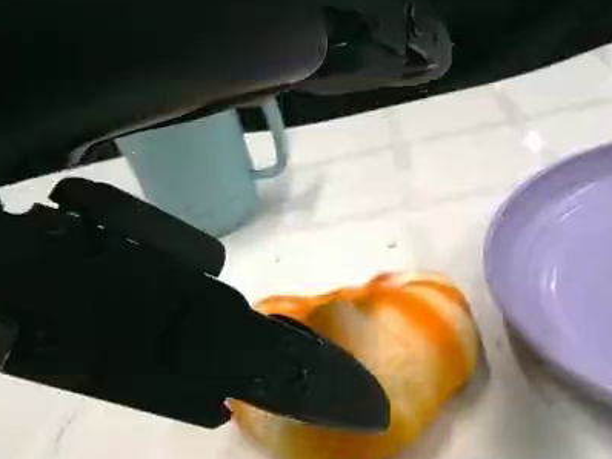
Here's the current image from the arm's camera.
Operator: How far off is the surface at (532, 154) from whoever took this picture in m? Tell me briefly.
Robot: Depth: 0.388 m.
Operator: From where this photo was taken, how far away is the bread at pixel (419, 369) in m? Tell me briefly.
Robot: It's roughly 0.219 m from the lens.
Operator: Which of these is closer to the viewer: the surface at (385, 163) or the surface at (142, 396)? Tell me briefly.
Robot: That would be the surface at (142, 396).
Operator: i need the depth for the surface at (355, 281)
Use m. Tell me briefly.
Robot: 0.322 m or so.
Operator: So how far away from us is the surface at (160, 372) in this picture in m? Tell me briefly.
Robot: It's about 0.096 m away.
Operator: How far off is the surface at (368, 333) from whoever took this picture in m? Tell me briefly.
Robot: 0.222 m.
Operator: Estimate the real-world distance between the surface at (355, 281) and the surface at (385, 163). Use m. Tell me briefly.
Robot: Around 0.136 m.
